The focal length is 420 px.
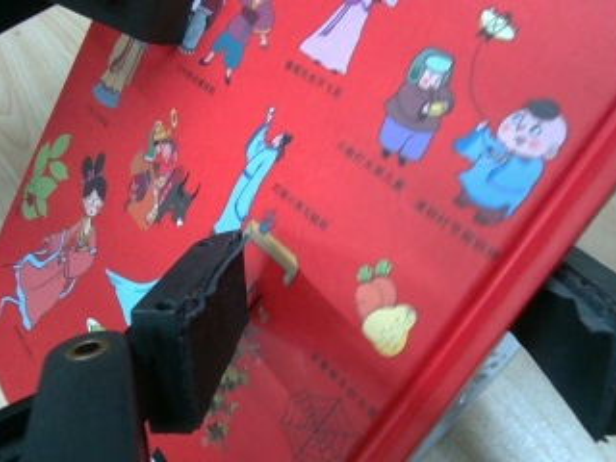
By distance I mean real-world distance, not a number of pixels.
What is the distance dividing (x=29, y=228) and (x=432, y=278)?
163mm

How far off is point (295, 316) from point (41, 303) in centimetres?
12.2

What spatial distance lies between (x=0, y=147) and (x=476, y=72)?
287 millimetres

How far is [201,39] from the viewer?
0.419ft

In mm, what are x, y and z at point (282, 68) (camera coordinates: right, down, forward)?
(-6, -42, 109)

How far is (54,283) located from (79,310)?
2.3 cm

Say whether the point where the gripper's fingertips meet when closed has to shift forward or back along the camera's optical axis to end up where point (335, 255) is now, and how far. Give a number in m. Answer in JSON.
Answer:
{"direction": "back", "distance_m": 0.018}

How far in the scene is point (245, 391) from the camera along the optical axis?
0.092 m

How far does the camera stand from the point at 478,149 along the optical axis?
7.0cm

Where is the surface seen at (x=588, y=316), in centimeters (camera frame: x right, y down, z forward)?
(4.5, 1.4, 6.3)

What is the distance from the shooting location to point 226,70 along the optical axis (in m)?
0.120

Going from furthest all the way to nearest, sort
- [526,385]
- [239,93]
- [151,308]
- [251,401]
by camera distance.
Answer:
[526,385] > [239,93] > [251,401] > [151,308]

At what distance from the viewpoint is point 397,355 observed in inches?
3.31

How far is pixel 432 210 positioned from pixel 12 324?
177 millimetres

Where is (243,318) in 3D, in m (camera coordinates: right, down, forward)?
(-0.013, 0.018, 0.088)

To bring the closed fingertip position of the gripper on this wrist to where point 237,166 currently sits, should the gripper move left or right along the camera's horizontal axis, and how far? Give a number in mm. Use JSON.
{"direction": "left", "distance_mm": 37}

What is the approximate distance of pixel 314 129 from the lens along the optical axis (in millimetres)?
102

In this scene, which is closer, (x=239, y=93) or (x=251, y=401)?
(x=251, y=401)

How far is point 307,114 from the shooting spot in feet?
0.339

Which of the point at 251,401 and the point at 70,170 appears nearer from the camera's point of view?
the point at 251,401

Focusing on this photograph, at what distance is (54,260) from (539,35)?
164 millimetres

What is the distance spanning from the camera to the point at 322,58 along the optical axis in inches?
4.04

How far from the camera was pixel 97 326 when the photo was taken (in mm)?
132

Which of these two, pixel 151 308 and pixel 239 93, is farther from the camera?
pixel 239 93

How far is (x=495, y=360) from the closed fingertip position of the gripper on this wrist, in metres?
0.071

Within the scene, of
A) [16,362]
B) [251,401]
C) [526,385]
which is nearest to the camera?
[251,401]

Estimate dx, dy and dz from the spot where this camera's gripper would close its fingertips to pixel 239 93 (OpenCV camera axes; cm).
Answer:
(-3.7, -4.4, 0.5)
